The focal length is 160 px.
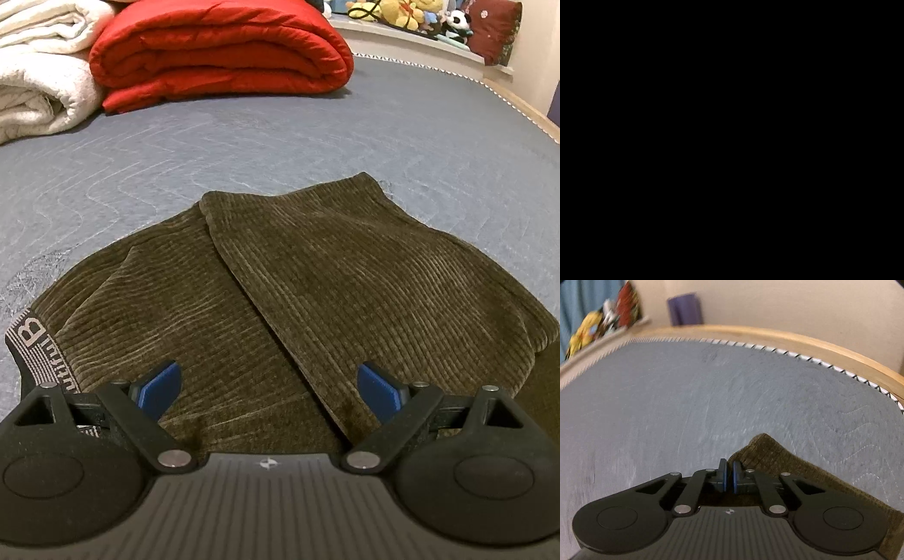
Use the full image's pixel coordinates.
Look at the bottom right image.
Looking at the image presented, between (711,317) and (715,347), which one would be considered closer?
(715,347)

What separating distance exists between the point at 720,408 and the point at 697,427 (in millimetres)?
47

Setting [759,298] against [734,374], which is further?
[759,298]

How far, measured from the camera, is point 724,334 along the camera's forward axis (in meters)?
0.421

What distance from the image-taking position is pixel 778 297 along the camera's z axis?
1.856 feet

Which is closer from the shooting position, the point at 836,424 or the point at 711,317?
the point at 836,424

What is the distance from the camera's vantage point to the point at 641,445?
0.198m

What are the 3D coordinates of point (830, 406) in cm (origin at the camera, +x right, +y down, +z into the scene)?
(16.0, -3.1, 22.5)

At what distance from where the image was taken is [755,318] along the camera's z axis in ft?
2.333

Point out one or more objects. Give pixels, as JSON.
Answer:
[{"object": "pants", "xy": [774, 454]}]

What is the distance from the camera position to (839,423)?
0.653 feet

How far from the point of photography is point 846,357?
27.9 centimetres

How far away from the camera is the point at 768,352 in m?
0.378

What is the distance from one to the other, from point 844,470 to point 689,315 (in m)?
1.040

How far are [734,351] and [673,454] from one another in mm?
310

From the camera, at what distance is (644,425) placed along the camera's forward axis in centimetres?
22.5

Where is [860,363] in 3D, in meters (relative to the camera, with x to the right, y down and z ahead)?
(0.293, -0.142, 0.259)

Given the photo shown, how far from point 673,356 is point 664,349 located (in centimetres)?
11.6
